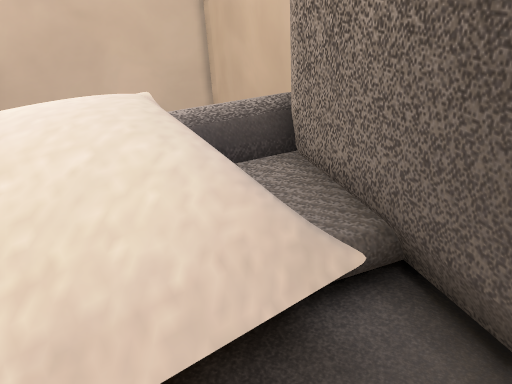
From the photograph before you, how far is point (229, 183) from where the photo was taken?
321 millimetres

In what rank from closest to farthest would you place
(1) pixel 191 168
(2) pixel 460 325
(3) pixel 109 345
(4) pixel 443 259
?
(3) pixel 109 345, (1) pixel 191 168, (4) pixel 443 259, (2) pixel 460 325

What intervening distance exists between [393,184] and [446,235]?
0.073 metres

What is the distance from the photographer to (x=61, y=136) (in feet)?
1.076

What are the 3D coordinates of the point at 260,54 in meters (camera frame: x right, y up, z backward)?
(0.013, 0.402, -1.292)

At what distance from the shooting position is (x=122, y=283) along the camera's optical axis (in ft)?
0.804

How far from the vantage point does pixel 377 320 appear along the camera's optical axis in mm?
410

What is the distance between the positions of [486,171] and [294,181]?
0.830ft

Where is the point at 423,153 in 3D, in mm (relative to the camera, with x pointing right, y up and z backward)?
(140, 32, -368)

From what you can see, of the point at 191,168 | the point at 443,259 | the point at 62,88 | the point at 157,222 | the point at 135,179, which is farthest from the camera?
the point at 62,88

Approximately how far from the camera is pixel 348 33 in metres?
0.432

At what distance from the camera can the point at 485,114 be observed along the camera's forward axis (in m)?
0.301

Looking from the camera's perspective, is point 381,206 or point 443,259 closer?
point 443,259

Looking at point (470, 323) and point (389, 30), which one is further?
point (470, 323)

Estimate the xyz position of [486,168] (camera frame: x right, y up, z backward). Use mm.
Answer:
(162, 17, -311)

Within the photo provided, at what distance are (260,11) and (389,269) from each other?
0.956 metres

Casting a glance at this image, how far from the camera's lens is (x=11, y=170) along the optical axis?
0.952ft

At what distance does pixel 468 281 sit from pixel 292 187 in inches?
8.87

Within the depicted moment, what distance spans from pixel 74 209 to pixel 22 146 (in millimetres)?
84

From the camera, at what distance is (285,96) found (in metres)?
0.652

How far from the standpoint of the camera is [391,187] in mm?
421

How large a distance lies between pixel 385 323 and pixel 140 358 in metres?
0.251

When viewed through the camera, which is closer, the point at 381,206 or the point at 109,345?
the point at 109,345
